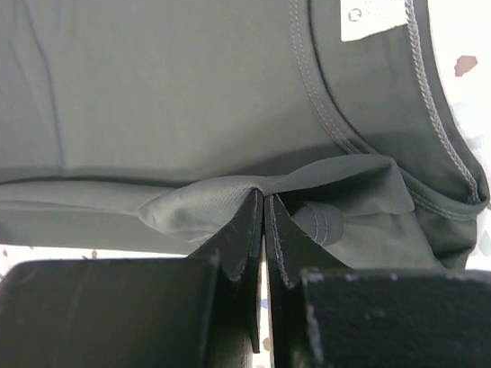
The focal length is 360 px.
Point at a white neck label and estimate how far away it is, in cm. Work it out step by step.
Location: (374, 10)
Edge pixels: (340, 16), (403, 4)
Span in pixels = sqrt((403 - 340)^2 + (16 - 4)^2) = 64 px
Actual span: about 3.1 cm
Distance from the camera = focal length * actual span / span in pixels = 360 * 3.1 / 64 = 17.4 cm
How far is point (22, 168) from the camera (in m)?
0.358
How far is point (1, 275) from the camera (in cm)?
46.4
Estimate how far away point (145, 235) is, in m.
0.297
